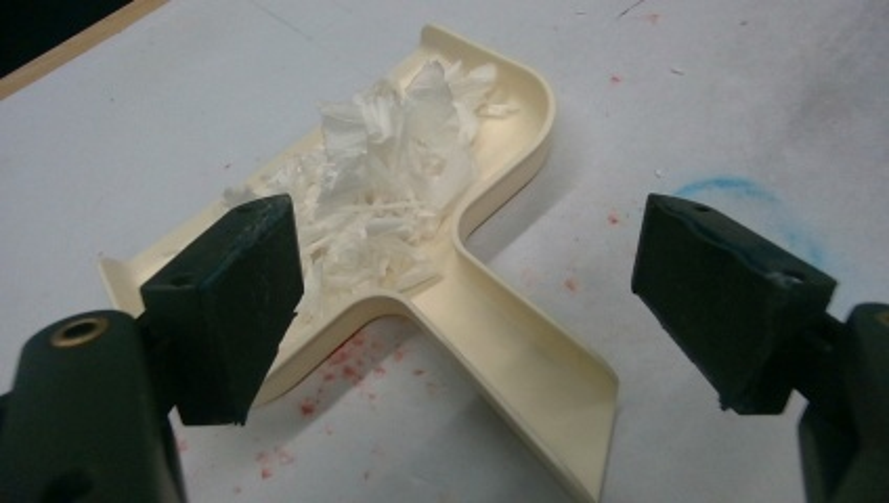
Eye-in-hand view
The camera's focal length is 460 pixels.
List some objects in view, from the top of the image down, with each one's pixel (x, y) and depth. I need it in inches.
white crumpled paper: [391, 164], 6.2 in
cream plastic dustpan: [558, 395], 5.1 in

